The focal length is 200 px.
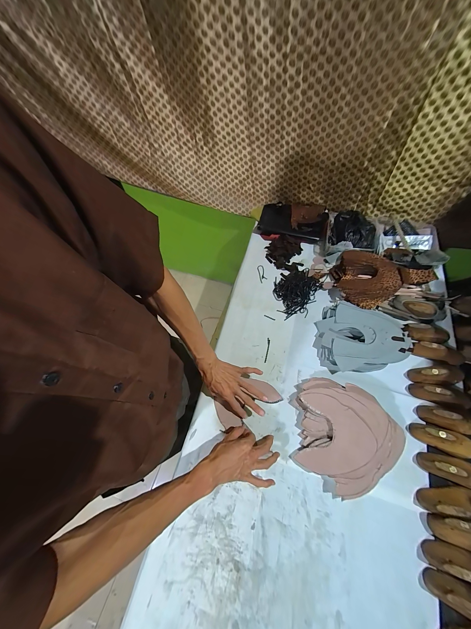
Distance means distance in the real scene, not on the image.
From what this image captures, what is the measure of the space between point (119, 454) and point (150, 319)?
0.619 feet

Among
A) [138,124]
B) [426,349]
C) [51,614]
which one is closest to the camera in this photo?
[51,614]

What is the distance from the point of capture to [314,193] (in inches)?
32.70

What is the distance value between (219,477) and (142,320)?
0.34m

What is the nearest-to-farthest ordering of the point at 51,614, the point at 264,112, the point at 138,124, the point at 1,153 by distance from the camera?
the point at 1,153
the point at 51,614
the point at 264,112
the point at 138,124

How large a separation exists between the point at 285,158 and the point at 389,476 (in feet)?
3.32

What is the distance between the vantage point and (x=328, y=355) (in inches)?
22.58

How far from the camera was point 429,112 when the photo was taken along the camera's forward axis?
0.53 meters

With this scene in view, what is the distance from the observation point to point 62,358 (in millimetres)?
189

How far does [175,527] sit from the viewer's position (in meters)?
0.46

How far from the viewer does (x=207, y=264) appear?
1.49 metres

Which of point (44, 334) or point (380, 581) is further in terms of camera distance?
point (380, 581)

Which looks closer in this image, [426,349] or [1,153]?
[1,153]

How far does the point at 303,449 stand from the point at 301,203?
0.91m

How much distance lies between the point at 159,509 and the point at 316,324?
570 millimetres

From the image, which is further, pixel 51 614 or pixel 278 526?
pixel 278 526

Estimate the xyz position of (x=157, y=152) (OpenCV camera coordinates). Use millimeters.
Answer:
(-333, -687, 859)

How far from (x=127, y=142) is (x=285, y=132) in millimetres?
661

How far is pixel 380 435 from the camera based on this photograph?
46.3 centimetres

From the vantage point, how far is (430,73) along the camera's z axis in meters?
0.47

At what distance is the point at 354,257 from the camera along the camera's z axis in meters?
0.68

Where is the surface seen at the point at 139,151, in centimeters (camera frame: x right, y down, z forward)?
(-41.6, -70.1, 87.3)

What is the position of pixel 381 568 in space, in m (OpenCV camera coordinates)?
(0.304, 0.528, 0.421)
